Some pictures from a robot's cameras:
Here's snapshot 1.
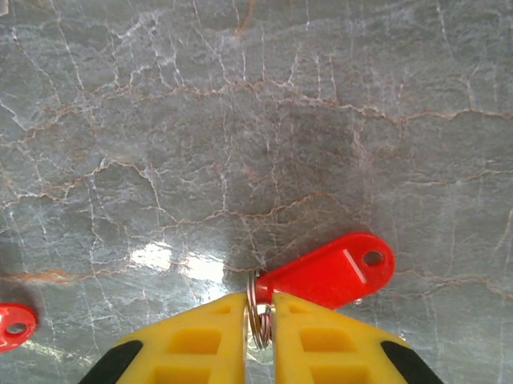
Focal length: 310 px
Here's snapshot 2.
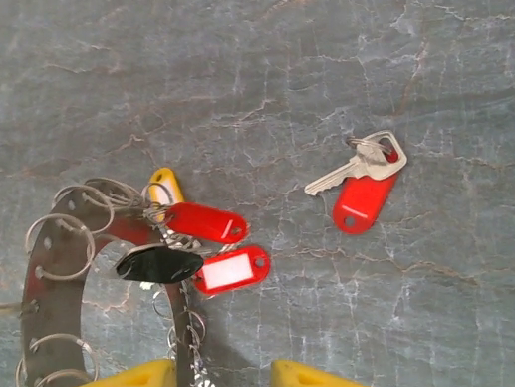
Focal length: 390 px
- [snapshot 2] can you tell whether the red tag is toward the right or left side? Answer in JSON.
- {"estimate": "right"}
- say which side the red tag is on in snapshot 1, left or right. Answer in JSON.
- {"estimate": "left"}
